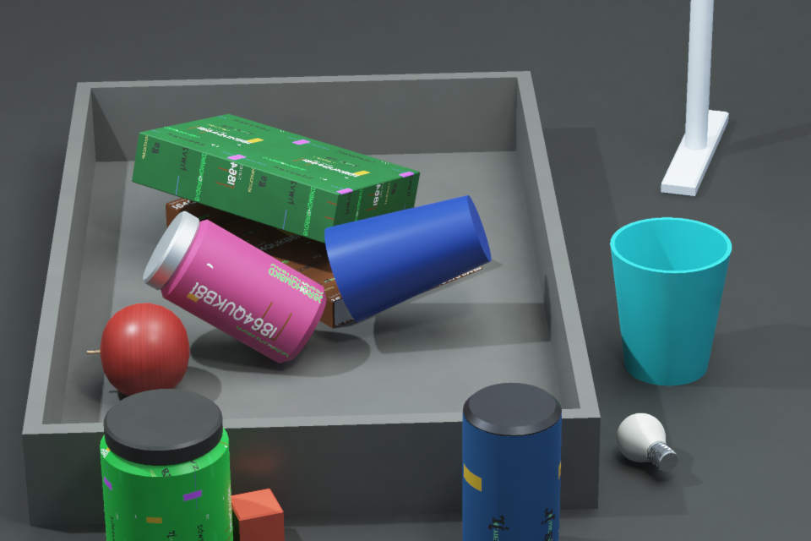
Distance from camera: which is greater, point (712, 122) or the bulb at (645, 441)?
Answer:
Point (712, 122) is more distant.
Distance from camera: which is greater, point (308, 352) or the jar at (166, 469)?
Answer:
Point (308, 352) is more distant.
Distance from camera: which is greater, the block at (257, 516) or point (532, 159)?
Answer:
Point (532, 159) is more distant.
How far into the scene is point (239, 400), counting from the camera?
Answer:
I'd say 6.9 feet.
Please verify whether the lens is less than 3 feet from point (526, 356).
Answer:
No.
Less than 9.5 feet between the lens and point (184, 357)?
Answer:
Yes.
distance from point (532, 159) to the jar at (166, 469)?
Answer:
approx 1.9 feet
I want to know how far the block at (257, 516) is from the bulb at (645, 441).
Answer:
1.0 feet
